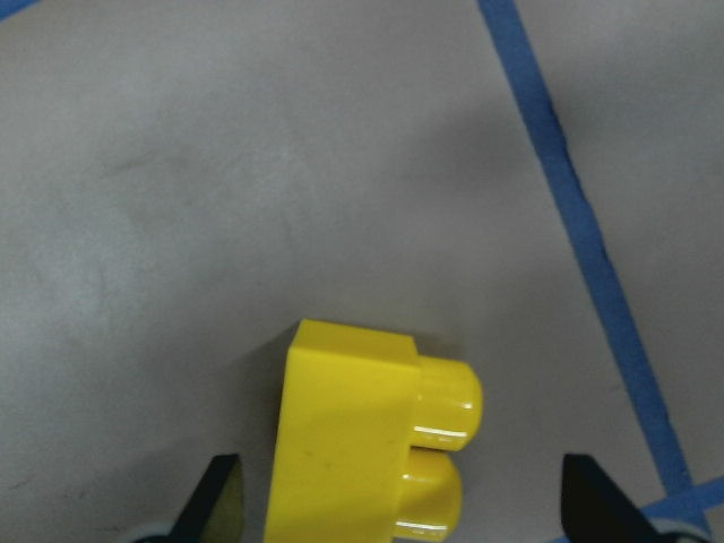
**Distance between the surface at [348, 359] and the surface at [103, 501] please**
approx. 11 cm

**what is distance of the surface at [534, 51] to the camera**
approx. 16 cm

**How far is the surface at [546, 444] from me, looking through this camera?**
approx. 18 cm

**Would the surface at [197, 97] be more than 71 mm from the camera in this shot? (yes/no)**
yes

